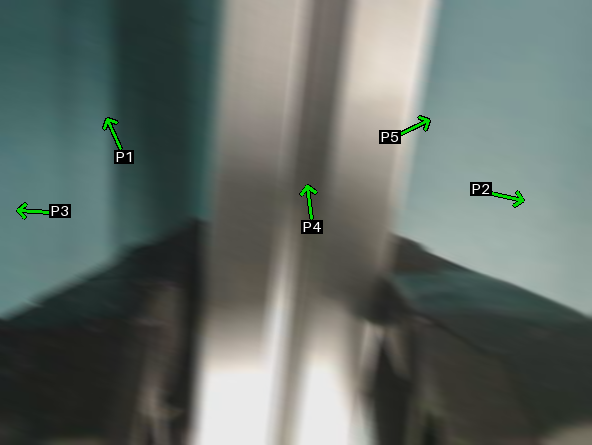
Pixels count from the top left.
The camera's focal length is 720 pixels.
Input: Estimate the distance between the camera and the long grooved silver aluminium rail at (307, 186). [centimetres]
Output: 11.7 cm
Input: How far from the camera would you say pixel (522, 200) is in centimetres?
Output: 19.9 cm
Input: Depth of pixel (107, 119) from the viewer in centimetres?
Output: 18.7 cm
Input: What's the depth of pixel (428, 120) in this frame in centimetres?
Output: 19.0 cm
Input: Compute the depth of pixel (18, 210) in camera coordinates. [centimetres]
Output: 19.6 cm
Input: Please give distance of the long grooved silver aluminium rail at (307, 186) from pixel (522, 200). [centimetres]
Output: 10.2 cm
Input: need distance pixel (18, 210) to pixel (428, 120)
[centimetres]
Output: 11.3 cm
